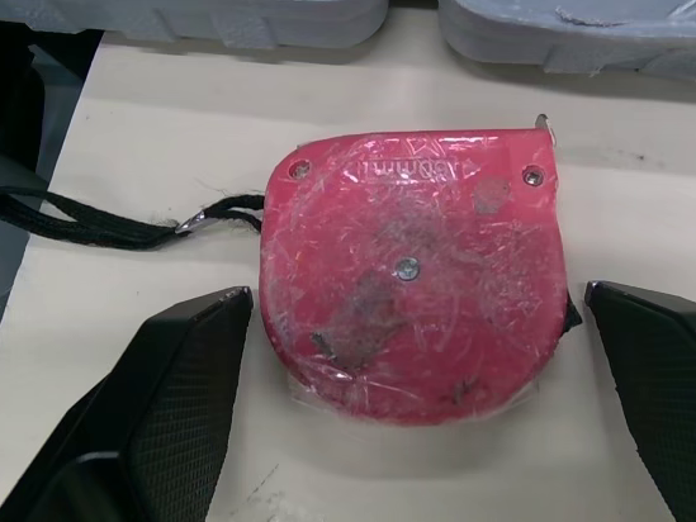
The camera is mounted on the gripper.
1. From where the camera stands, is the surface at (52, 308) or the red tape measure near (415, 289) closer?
The red tape measure near (415, 289) is closer to the camera.
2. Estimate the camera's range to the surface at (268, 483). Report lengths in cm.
9.3 centimeters.
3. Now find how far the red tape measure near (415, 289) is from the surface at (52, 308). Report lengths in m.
I get 0.078 meters.
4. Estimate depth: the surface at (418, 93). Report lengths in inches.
Close to 4.5 inches.
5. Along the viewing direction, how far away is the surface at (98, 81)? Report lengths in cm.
Around 12.5 centimeters.
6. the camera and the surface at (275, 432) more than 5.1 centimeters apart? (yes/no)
Yes.
